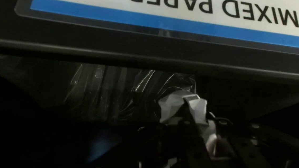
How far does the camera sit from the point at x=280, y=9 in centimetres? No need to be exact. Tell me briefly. Roughly 17 cm from the viewpoint.
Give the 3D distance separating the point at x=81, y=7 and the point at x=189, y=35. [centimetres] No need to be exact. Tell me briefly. Close to 8 cm.
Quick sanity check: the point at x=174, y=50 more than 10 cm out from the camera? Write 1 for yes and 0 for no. 1
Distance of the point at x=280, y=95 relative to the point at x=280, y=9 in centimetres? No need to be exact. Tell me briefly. Looks like 16 cm.
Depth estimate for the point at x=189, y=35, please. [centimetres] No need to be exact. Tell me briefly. About 14 cm from the camera.
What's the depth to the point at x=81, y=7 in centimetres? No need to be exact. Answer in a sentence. The point at x=81, y=7 sits about 13 cm away.
